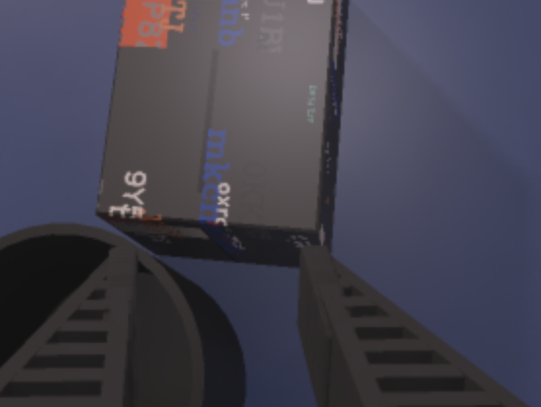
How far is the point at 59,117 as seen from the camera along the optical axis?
13.90 inches

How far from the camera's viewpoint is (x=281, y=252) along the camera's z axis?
0.298m

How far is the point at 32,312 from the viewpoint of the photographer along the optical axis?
319 mm

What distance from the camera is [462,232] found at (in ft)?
1.087

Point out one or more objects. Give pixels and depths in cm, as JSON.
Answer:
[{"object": "box", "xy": [230, 74], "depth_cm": 26.5}]

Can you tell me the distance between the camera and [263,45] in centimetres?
26.5

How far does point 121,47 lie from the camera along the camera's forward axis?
269 mm
